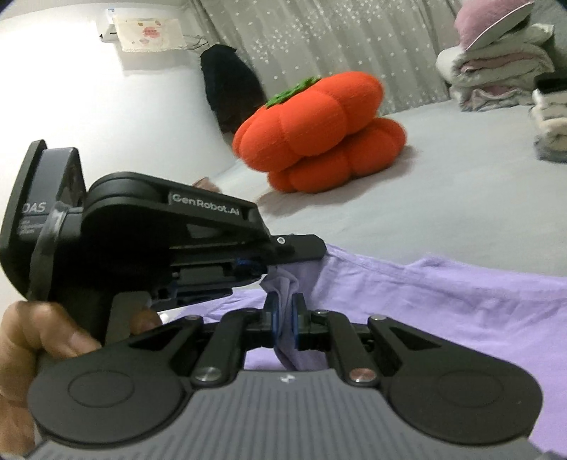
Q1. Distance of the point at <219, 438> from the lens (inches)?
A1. 1.5 inches

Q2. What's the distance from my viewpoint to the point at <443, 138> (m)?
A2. 0.558 meters

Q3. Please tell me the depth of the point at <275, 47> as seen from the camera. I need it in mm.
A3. 2034 millimeters

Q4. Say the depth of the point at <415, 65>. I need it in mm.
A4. 1676 millimeters

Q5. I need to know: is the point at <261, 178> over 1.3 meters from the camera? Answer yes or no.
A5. No

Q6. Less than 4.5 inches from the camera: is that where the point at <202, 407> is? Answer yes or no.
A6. Yes

